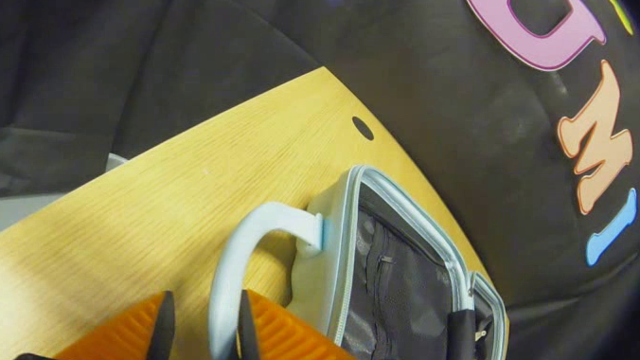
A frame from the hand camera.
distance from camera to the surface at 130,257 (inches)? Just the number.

5.0

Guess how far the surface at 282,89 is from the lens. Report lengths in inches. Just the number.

15.2

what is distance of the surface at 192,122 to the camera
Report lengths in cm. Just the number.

71.4

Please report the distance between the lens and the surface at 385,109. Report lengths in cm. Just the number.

63.0

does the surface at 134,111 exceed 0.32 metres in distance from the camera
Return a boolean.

true

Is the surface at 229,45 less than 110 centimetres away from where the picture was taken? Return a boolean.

true

